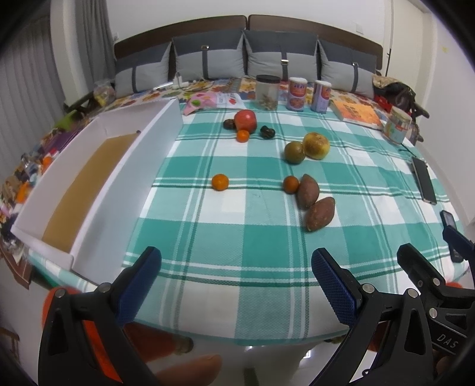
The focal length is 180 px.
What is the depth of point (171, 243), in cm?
27.1
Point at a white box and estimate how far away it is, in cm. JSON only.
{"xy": [96, 255], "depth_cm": 18.4}
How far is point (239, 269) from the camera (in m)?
0.24
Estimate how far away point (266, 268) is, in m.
0.24
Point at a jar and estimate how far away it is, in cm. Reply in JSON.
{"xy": [267, 85], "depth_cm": 51.0}
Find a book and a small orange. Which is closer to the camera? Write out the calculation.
Book: pixel (350, 113), depth ≈ 54.3 cm
Small orange: pixel (291, 183), depth ≈ 31.3 cm
Compare the depths: 31.3 < 54.3
Answer: small orange
